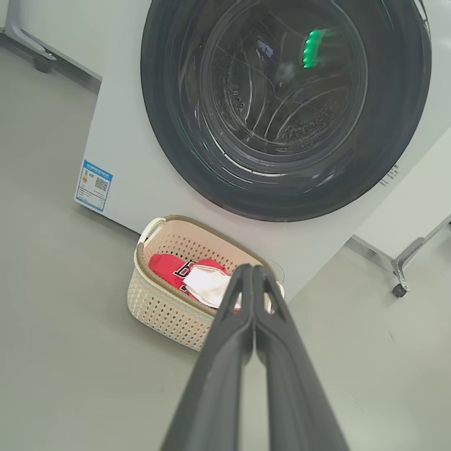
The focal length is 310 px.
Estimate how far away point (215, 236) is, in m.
0.663
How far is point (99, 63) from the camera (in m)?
1.031
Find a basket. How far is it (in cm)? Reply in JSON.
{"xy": [176, 235], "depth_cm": 64.5}
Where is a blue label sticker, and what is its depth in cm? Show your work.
Pixel: (95, 179)
Endpoints: (79, 182), (108, 190)
Apparent span = √((108 − 79)² + (190 − 182)²) = 30 px
Real span ≈ 6.6 cm
Distance = focal length × real span / apparent span = 310 × 6.6 / 30 = 68.2 cm
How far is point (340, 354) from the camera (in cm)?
81.8
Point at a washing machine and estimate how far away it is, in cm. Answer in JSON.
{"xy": [279, 102], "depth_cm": 54.8}
